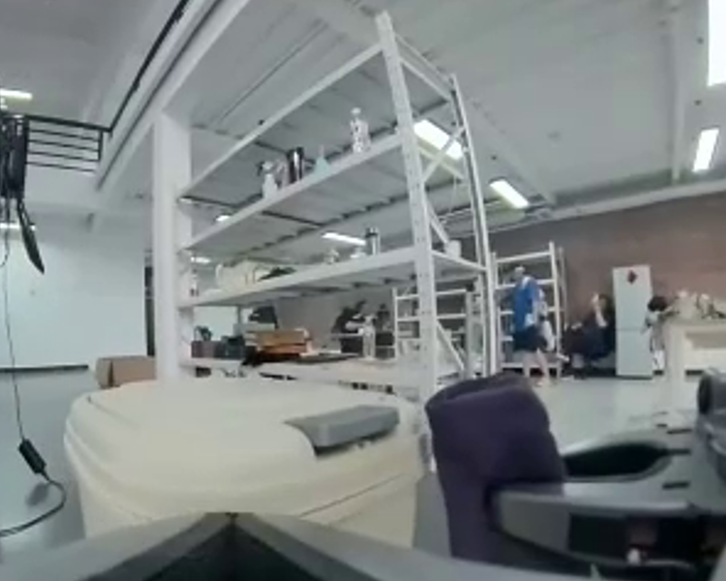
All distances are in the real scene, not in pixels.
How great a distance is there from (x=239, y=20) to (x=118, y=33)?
4539mm

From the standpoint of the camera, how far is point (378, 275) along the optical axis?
164.0cm

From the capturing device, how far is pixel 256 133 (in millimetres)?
1881

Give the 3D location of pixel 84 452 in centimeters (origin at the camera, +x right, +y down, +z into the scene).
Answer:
(-15.2, 9.3, 15.6)

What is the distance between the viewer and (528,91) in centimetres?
357.3

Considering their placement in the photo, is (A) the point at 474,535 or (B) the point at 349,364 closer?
(A) the point at 474,535

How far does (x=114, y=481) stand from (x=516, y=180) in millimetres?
6253

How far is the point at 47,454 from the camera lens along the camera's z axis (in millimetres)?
975

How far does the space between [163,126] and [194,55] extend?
66.5 cm

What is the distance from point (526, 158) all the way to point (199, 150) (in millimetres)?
4199

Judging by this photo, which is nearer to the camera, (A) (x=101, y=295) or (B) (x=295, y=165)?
(B) (x=295, y=165)

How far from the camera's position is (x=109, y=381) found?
7.154 ft

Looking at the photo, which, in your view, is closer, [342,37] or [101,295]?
[342,37]

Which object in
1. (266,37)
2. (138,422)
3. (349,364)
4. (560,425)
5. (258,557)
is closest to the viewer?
(258,557)

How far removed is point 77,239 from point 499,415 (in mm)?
6131

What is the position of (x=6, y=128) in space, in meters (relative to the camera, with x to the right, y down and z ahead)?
(-0.919, -0.497, 0.668)

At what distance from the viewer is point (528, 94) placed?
11.818 ft

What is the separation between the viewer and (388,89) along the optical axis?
1689 mm

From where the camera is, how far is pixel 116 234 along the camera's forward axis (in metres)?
4.974

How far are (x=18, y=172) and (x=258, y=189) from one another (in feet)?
6.530

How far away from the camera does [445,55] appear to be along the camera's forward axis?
2.936 m

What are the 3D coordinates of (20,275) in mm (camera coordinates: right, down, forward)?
(-4730, -348, 3758)

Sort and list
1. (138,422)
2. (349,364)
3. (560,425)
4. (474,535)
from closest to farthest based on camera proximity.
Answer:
1. (138,422)
2. (474,535)
3. (349,364)
4. (560,425)
